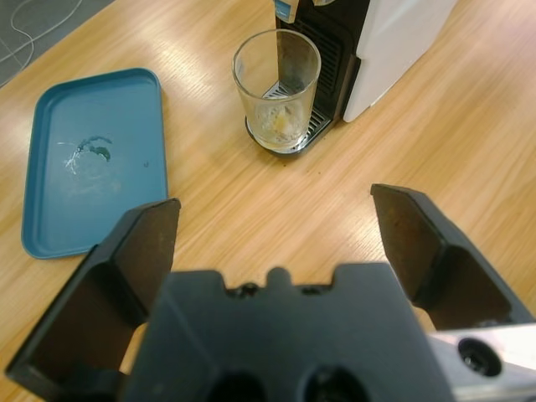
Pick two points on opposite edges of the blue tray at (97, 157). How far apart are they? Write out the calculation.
Physical span ≈ 17.0 cm
Edge pixels: (28, 167), (164, 158)
Span in pixels = sqrt((164 - 28)^2 + (167 - 158)^2) = 136 px
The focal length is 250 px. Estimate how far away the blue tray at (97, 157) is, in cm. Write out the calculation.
Distance = focal length * physical span / span in pixels = 250 * 17.0 / 136 = 31.2 cm
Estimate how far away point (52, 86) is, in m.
0.324
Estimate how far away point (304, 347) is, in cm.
4.3
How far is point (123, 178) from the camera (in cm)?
30.0
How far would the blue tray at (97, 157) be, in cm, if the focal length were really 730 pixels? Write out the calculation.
Distance = focal length * physical span / span in pixels = 730 * 17.0 / 136 = 91.2 cm
